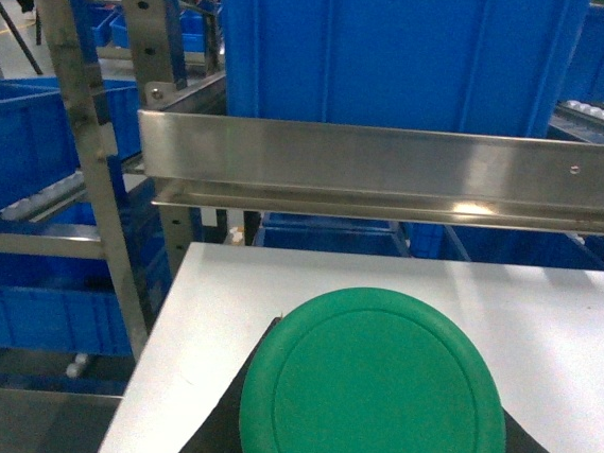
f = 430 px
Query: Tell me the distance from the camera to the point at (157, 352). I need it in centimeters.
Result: 41 cm.
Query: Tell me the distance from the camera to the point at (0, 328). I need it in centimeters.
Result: 96 cm.
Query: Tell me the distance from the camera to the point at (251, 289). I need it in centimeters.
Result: 48 cm.
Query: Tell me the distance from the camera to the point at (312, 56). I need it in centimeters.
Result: 40 cm.
